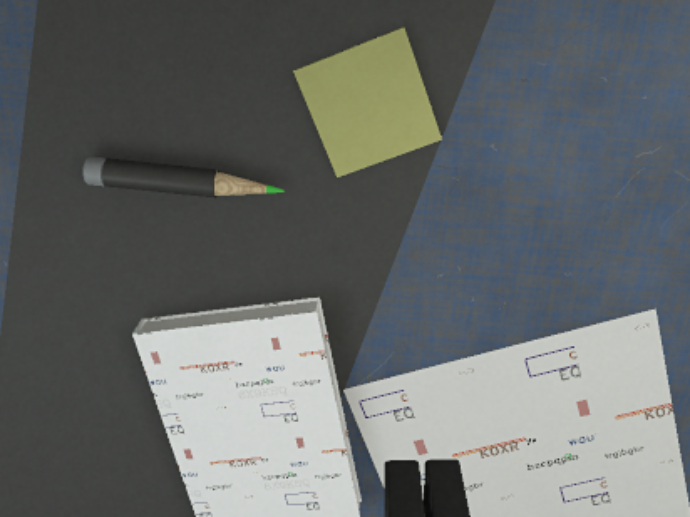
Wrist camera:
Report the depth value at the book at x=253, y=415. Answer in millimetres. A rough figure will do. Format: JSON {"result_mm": 471}
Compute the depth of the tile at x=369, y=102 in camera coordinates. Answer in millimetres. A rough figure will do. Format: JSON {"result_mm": 399}
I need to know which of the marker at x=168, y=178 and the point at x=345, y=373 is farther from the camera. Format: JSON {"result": "point at x=345, y=373"}
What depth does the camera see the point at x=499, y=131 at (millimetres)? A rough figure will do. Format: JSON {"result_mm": 405}
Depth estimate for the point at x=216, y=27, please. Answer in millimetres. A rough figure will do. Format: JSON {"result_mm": 391}
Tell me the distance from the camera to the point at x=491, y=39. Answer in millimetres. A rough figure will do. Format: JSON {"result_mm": 386}
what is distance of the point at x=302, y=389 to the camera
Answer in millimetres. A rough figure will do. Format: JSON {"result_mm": 460}
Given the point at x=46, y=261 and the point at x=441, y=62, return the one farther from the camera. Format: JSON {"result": "point at x=46, y=261"}
